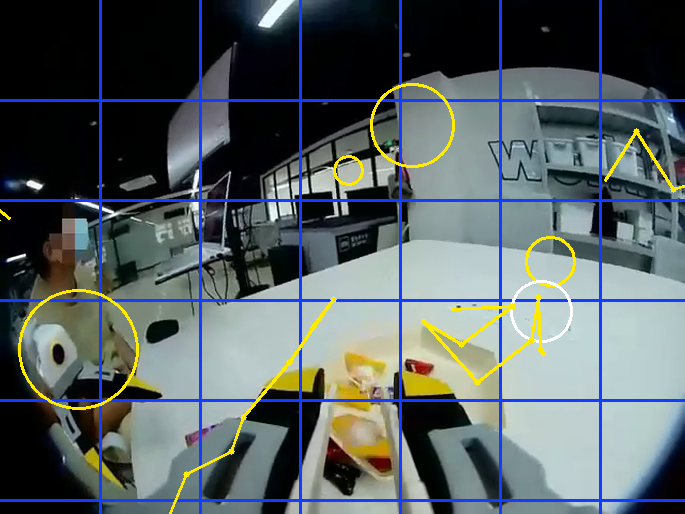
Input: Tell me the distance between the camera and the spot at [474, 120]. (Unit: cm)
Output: Maybe 187 cm.
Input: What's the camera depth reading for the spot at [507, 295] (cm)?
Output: I'd estimate 42 cm.
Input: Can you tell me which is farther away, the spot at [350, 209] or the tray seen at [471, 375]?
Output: The spot at [350, 209], by depth.
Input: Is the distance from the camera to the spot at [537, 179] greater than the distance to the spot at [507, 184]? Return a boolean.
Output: false
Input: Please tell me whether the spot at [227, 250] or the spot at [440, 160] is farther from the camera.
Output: It would be the spot at [440, 160].
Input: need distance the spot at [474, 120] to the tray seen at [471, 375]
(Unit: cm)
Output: About 272 cm.
